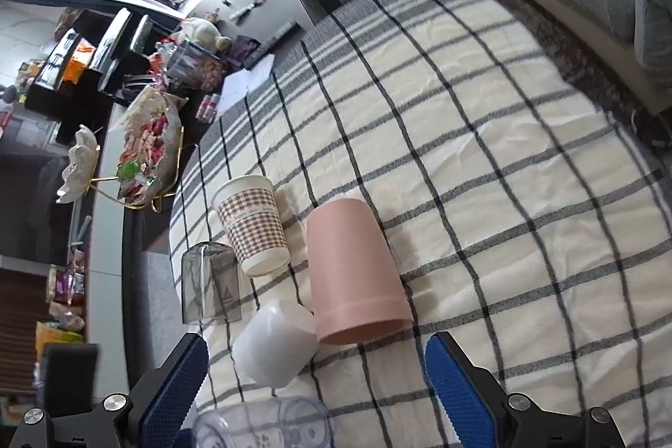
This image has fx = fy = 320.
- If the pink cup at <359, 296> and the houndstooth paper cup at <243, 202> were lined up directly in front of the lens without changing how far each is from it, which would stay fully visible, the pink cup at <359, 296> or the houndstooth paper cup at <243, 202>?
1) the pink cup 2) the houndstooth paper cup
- 1
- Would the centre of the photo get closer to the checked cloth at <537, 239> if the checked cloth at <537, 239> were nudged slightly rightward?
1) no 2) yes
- 1
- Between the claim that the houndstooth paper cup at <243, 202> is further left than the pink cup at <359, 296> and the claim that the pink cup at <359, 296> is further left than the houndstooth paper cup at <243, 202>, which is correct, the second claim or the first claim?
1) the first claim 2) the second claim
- 1
